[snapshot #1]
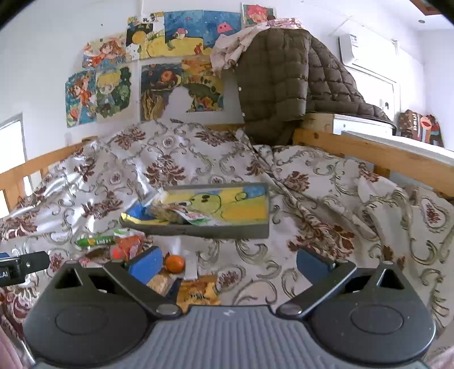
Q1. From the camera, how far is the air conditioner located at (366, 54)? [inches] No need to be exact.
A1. 45 inches

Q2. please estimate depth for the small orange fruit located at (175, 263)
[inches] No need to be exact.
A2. 14 inches

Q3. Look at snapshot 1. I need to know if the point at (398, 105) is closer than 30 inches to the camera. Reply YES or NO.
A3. NO

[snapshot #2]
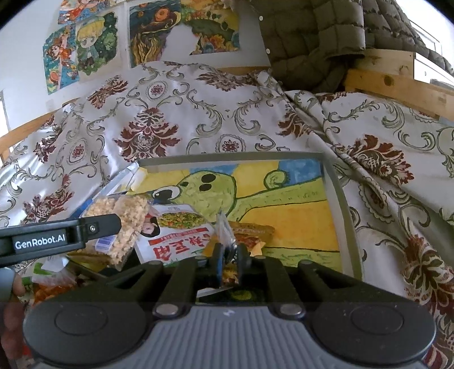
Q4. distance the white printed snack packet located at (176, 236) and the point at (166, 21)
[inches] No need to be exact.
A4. 40 inches

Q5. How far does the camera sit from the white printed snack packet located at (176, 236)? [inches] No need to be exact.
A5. 8 inches

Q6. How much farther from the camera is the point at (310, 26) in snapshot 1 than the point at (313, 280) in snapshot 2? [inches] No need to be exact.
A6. 42 inches

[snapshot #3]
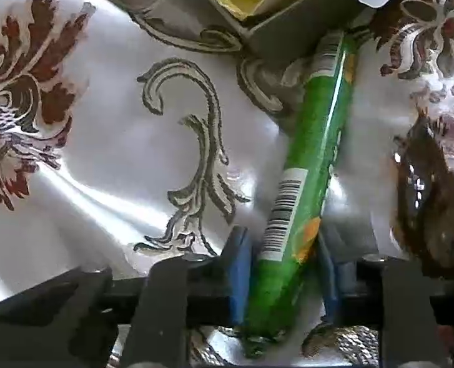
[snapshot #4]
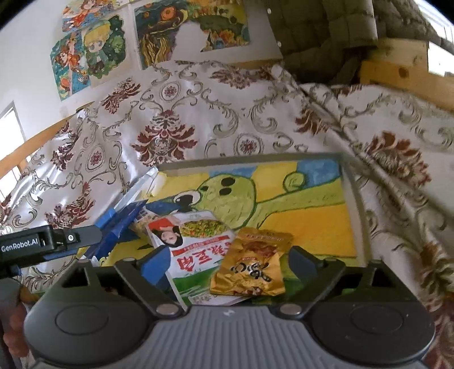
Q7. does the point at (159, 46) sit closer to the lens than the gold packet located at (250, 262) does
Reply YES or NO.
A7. NO

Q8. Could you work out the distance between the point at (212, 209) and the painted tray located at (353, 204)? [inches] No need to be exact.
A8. 8 inches

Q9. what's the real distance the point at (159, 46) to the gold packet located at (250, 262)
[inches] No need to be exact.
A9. 40 inches

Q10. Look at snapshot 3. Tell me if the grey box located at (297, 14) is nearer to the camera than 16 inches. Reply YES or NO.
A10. YES

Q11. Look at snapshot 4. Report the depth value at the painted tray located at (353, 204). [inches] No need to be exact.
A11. 9 inches

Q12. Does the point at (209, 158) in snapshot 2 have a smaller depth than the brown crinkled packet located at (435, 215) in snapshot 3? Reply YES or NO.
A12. NO

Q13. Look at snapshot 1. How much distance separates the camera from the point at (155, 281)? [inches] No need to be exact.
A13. 12 inches

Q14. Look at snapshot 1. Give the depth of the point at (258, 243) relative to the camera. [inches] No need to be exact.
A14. 16 inches

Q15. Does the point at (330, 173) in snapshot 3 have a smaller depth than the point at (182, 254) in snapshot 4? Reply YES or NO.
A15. YES

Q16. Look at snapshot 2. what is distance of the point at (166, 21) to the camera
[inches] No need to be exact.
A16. 30 inches

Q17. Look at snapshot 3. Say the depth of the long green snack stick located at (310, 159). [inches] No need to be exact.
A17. 6 inches

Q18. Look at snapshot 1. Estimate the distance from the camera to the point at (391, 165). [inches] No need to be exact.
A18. 15 inches

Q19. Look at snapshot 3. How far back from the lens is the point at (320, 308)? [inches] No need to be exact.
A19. 6 inches

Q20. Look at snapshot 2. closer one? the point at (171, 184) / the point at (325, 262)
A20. the point at (325, 262)

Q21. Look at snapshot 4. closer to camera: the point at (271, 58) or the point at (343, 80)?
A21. the point at (343, 80)

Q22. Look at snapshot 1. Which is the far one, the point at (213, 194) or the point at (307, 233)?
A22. the point at (213, 194)

